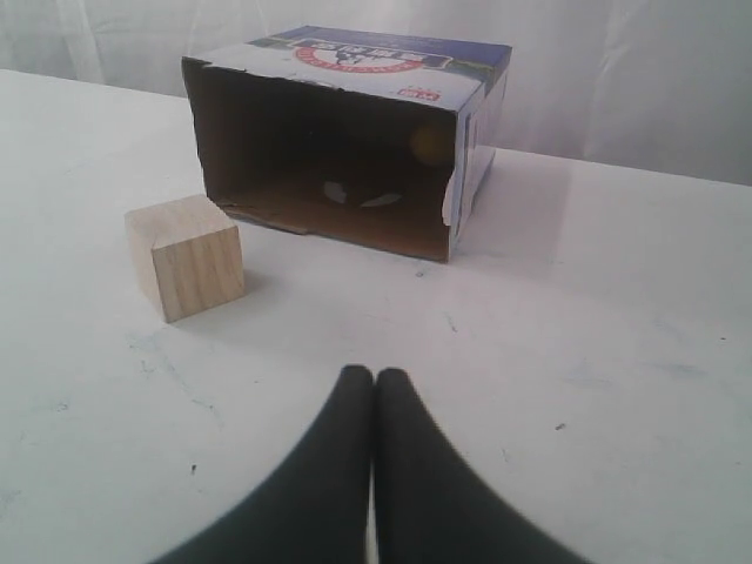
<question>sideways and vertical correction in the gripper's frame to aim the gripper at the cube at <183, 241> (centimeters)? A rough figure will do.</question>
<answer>12 to the left / 5 down</answer>
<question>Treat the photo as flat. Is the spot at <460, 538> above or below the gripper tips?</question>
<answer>below</answer>
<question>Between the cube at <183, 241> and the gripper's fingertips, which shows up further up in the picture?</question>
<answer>the cube at <183, 241></answer>
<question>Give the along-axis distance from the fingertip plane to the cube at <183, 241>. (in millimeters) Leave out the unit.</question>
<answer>261</answer>
